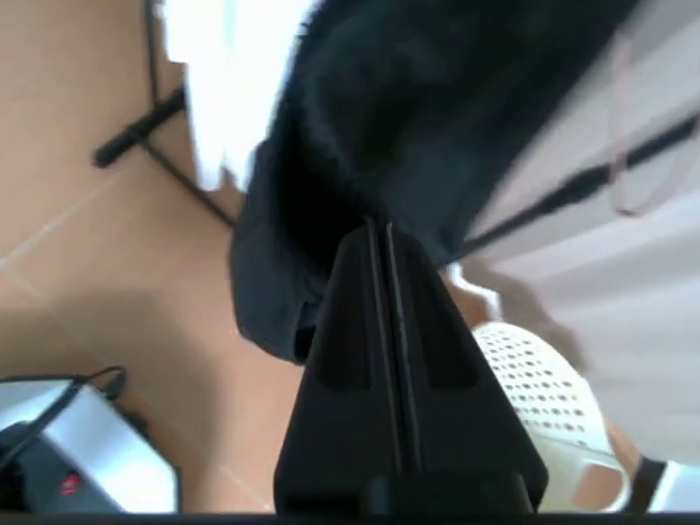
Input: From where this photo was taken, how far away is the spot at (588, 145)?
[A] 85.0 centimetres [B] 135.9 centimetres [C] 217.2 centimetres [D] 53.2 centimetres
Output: A
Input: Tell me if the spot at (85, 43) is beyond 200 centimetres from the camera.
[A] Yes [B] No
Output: B
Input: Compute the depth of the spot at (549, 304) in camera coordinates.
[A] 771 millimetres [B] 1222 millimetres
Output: B
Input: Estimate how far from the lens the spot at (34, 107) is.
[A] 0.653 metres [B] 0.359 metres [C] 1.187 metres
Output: C
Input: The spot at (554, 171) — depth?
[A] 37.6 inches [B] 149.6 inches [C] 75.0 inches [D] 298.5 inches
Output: A
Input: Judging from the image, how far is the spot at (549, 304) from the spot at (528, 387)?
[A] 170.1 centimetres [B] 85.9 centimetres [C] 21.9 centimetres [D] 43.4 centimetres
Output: C
